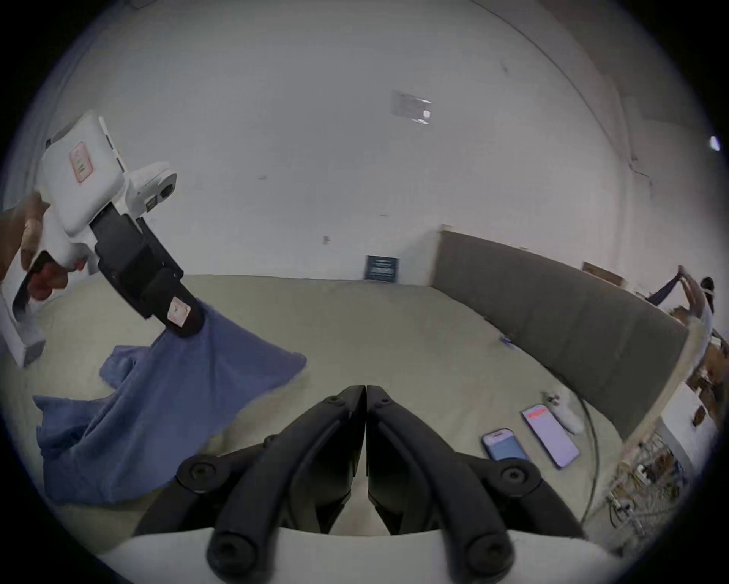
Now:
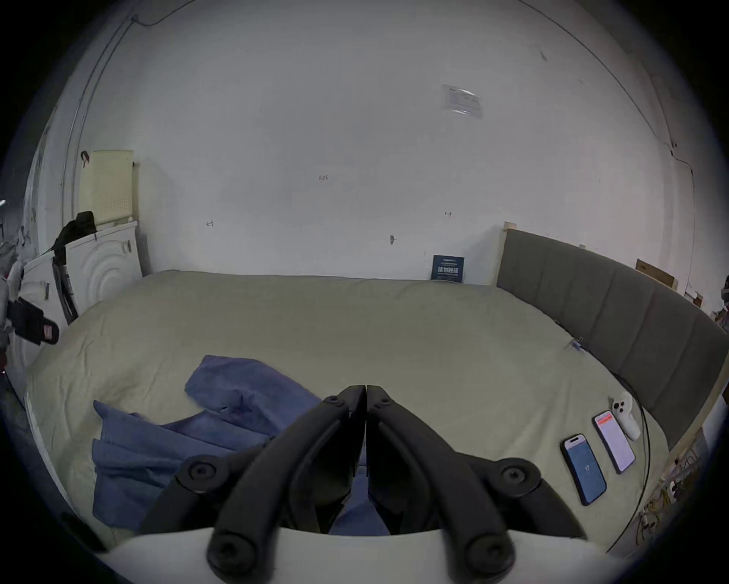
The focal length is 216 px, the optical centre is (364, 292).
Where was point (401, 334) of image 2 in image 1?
[321, 330]
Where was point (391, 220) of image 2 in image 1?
[326, 221]
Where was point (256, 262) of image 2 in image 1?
[195, 261]
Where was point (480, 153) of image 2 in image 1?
[421, 157]
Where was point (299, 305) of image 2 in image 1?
[229, 303]
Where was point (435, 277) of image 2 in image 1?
[369, 277]
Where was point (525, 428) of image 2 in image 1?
[442, 424]
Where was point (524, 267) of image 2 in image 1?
[457, 267]
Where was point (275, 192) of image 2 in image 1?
[216, 190]
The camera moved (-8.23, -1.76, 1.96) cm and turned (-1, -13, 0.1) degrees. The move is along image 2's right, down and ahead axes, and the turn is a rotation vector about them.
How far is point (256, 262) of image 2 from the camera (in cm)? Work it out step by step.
Same point in image 1: (195, 261)
Lens distortion: too large to triangulate
Depth by eye ≈ 102.5 cm
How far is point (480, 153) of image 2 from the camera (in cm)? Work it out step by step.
Same point in image 1: (421, 157)
Lens distortion: too large to triangulate
Depth by eye ≈ 85.0 cm
